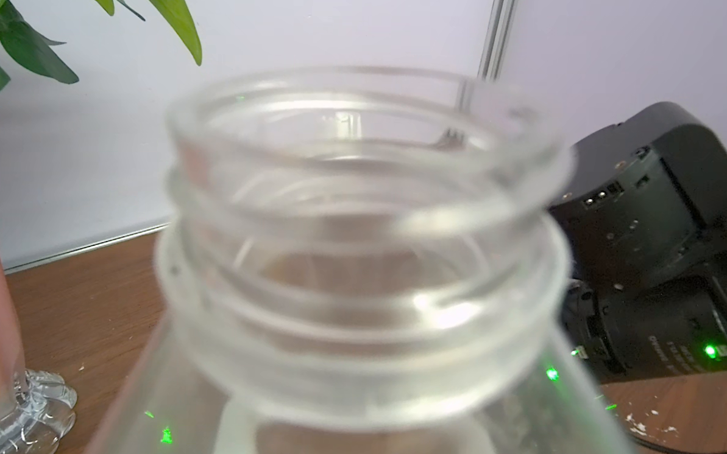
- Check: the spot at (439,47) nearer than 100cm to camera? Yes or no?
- Yes
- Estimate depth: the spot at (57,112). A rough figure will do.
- 42cm
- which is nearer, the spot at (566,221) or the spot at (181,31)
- The spot at (566,221)
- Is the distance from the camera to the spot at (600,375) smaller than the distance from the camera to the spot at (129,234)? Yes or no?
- Yes
